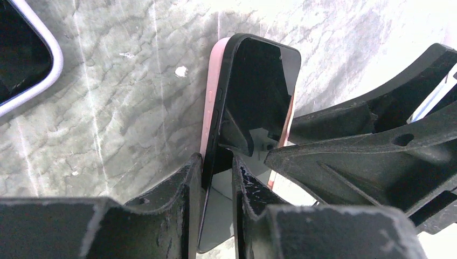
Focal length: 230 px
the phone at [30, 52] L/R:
left
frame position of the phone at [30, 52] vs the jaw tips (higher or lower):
higher
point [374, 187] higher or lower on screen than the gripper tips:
lower
